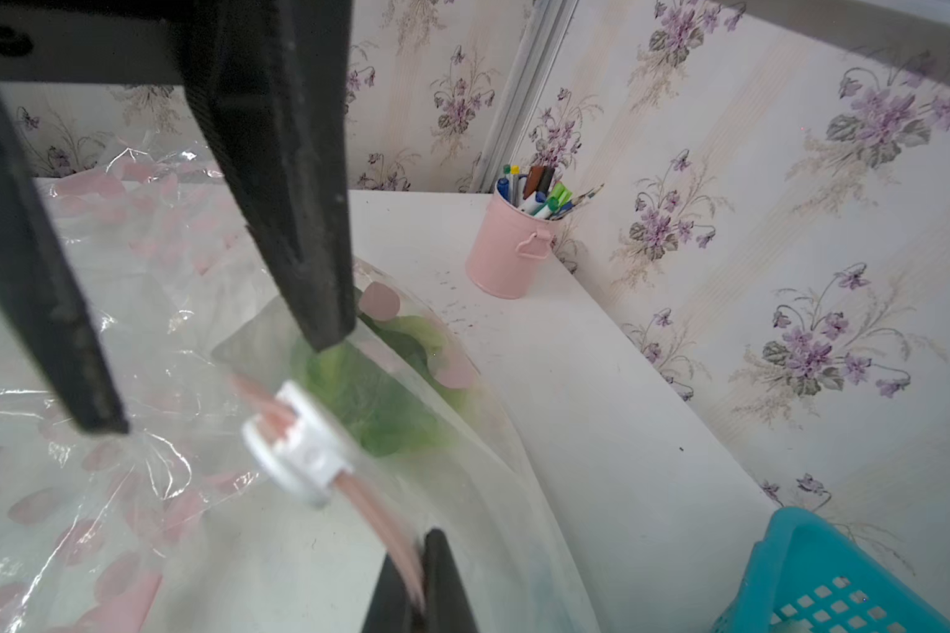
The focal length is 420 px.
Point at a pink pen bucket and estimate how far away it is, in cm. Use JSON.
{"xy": [511, 247], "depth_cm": 51.1}
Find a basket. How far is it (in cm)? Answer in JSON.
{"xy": [813, 581], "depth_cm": 29.6}
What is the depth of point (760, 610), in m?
0.229
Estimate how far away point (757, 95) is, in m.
0.455
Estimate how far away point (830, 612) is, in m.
0.294
